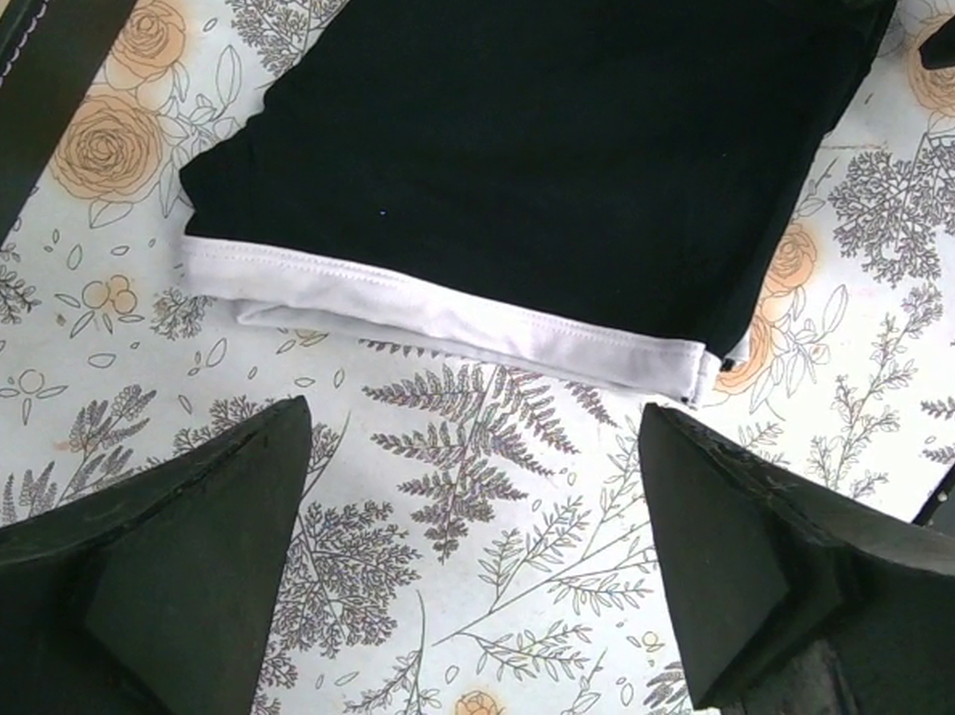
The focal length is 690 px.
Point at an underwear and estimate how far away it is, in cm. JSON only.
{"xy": [500, 192], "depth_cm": 24.4}
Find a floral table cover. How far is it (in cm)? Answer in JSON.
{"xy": [471, 590], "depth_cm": 26.0}
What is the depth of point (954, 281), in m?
0.28
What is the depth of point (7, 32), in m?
0.19
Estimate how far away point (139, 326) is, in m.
0.24
